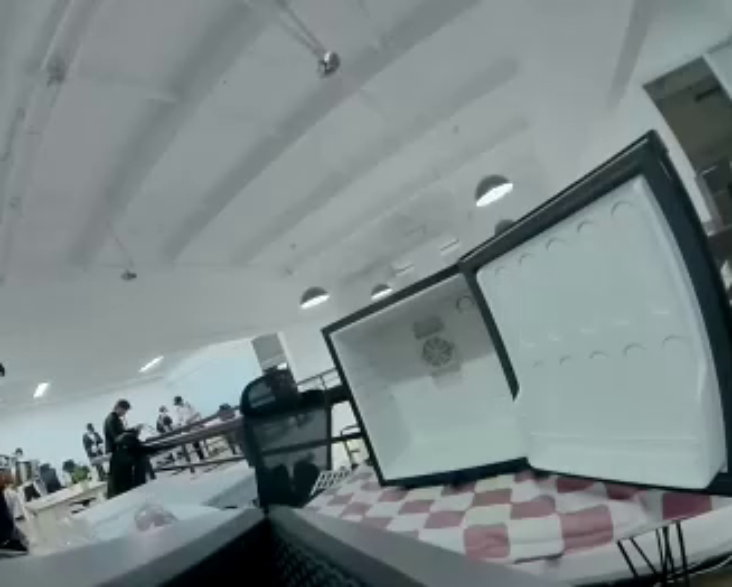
### I need the actual distance from the surface at <95, 184> to the surface at <361, 366>, not the on-screen one. (Unit: m) Digits only.
3.47

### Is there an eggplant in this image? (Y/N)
N

### Which is further off, the surface at <207, 312> or the surface at <327, 294>?
surface at <327, 294>

### How far into the scene is the fridge at <428, 377>, counting from the camera (m)? Digits only. (Use 'unknown' if it's out of view.)
1.04

